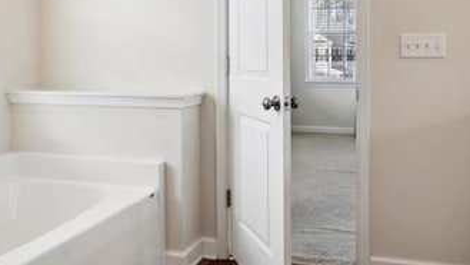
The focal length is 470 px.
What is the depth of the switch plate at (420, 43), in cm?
234.8
